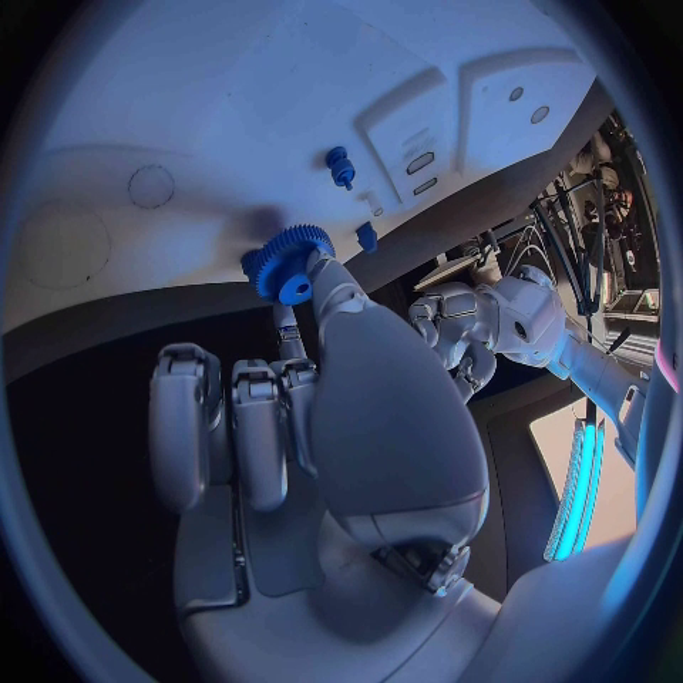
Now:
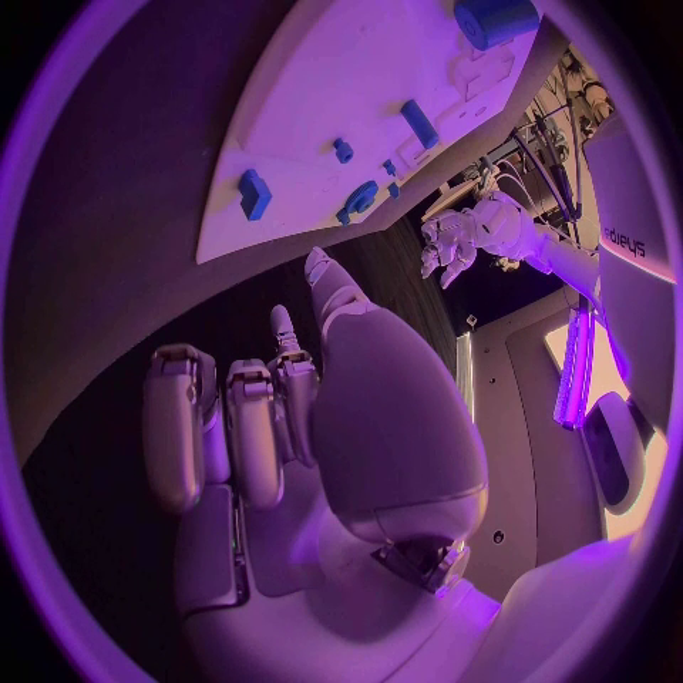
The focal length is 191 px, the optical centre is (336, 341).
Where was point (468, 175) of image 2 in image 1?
[468, 251]
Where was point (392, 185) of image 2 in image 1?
[364, 227]
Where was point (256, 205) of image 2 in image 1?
moved
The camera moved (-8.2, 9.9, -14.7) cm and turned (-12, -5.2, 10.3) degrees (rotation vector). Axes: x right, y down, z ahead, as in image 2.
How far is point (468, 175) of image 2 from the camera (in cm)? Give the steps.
Same point in image 1: (468, 251)
Lens distortion: too large to triangulate
Estimated depth: about 120.0 cm
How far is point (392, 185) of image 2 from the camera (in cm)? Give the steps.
Same point in image 1: (364, 227)
Lens distortion: too large to triangulate
Estimated depth: about 31.1 cm
